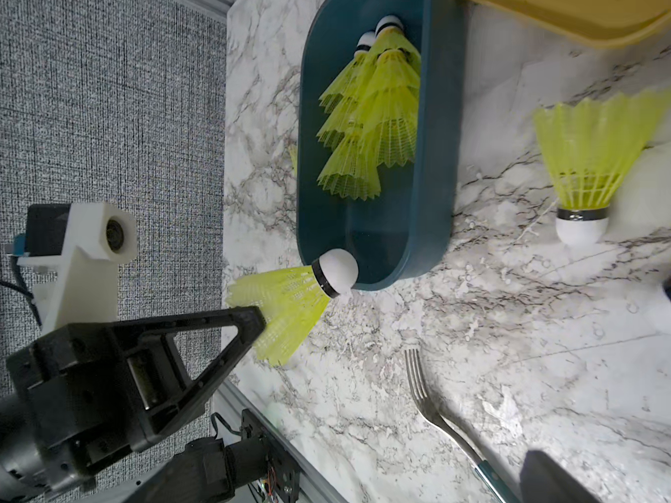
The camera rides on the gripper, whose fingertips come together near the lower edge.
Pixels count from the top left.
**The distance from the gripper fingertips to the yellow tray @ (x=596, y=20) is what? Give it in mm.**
271 mm

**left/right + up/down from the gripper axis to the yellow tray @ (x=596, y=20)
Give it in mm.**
right: 144 mm; up: 132 mm

